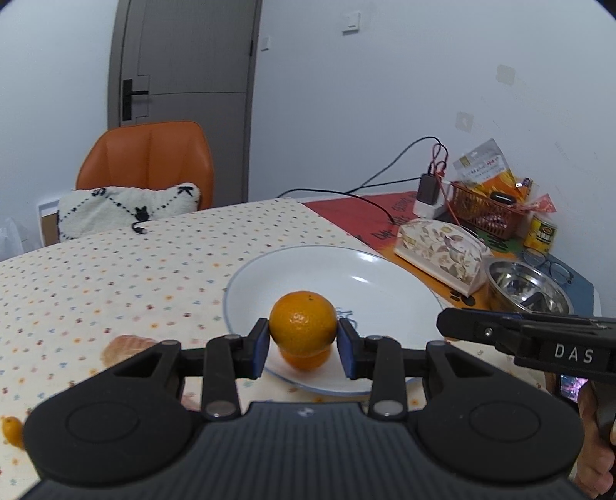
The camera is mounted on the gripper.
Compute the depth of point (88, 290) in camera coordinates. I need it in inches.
11.0 in.
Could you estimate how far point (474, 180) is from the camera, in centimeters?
64.4 cm.
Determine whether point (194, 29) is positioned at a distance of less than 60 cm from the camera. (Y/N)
N.
